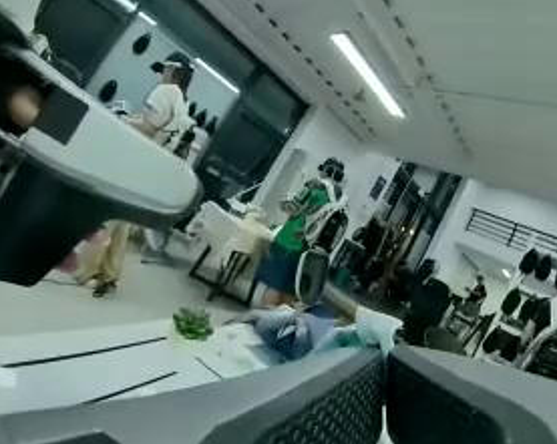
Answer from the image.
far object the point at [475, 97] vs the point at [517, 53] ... the point at [475, 97]
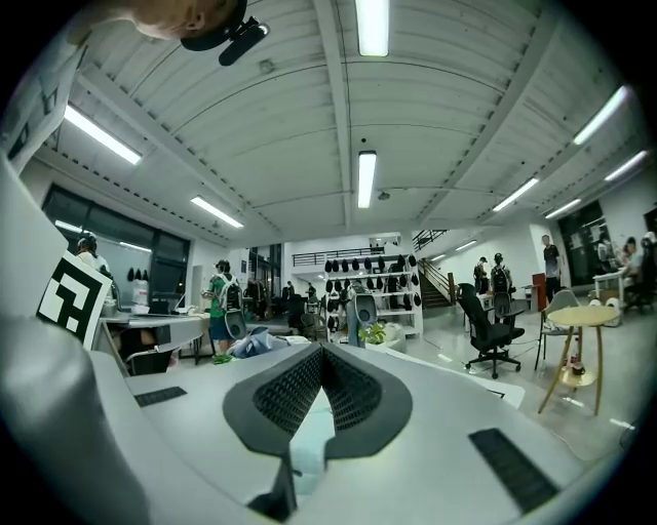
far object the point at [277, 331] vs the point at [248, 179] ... the point at [277, 331]
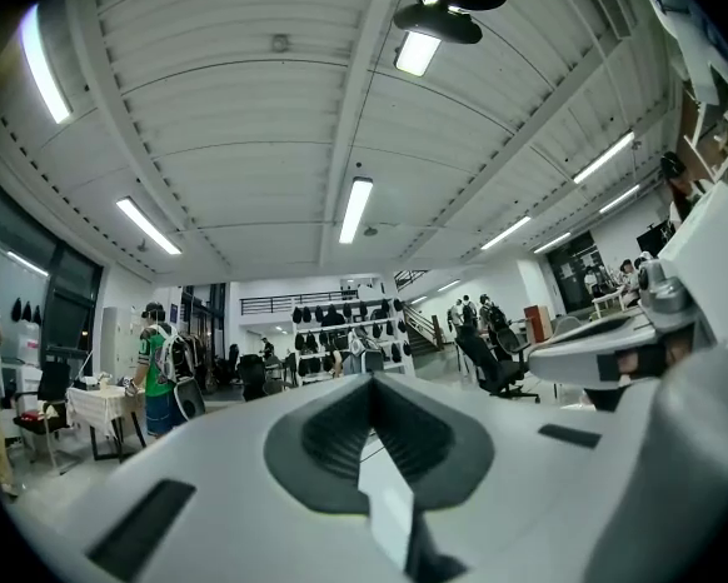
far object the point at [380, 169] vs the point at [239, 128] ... the point at [380, 169]
